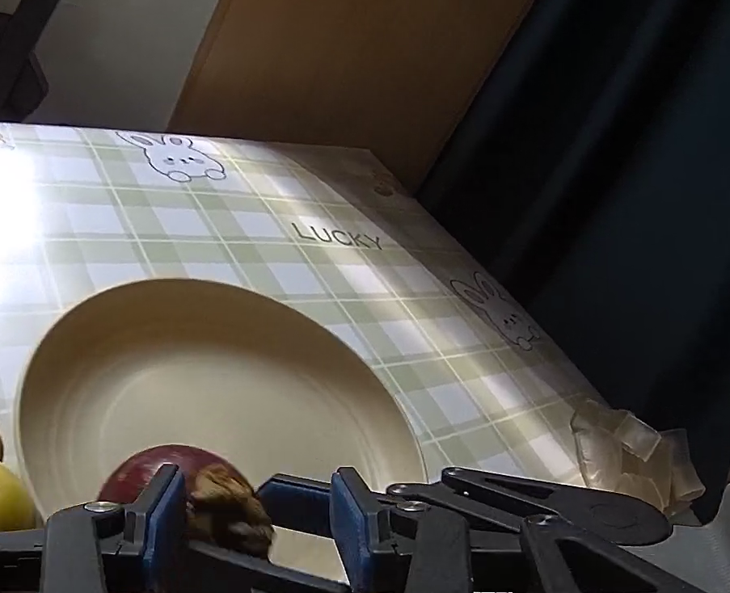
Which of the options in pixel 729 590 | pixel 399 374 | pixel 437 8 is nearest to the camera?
pixel 729 590

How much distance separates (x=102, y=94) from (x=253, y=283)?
1.097 metres

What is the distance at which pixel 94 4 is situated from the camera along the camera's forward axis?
1101 mm

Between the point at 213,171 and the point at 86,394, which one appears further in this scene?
the point at 213,171

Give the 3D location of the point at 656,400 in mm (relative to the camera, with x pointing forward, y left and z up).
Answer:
(535, -287, -94)

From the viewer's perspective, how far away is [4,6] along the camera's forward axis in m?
1.008

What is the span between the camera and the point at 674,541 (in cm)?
16.3

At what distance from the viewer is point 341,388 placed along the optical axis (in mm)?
331

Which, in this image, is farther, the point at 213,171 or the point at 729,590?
the point at 213,171

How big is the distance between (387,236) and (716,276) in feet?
1.033

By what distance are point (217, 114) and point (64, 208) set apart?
13.83 inches

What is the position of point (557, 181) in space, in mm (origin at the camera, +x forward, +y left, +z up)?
(636, -214, 126)

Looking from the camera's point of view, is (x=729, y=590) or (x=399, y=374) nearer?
(x=729, y=590)

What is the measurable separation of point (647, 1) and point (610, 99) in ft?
0.410

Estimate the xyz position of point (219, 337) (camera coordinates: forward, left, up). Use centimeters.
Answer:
(31.5, 7.7, -2.2)

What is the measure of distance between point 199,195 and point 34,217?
0.463ft

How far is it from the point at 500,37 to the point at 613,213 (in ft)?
0.822

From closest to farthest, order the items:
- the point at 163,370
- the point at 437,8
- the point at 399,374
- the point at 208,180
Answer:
the point at 163,370 < the point at 399,374 < the point at 208,180 < the point at 437,8

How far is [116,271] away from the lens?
33.3 centimetres

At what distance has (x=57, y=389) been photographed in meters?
0.231

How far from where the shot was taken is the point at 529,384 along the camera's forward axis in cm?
48.4

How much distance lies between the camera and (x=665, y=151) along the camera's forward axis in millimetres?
526

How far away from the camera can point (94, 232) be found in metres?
0.351
